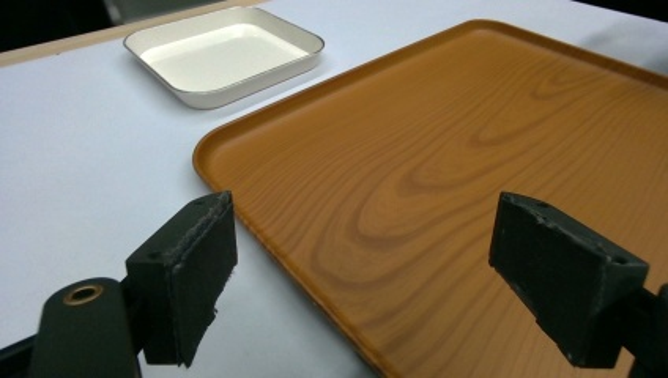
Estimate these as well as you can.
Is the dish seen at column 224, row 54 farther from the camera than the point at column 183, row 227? Yes.
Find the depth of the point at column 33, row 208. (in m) The camera is 0.211 m from the point at column 33, row 208.
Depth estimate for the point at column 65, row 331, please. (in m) Looks like 0.052 m.
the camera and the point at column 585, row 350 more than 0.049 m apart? Yes.
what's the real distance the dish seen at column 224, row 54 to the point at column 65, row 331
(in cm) That's roughly 34.9 cm.
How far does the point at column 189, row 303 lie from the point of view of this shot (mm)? Roughly 69 mm from the viewpoint.
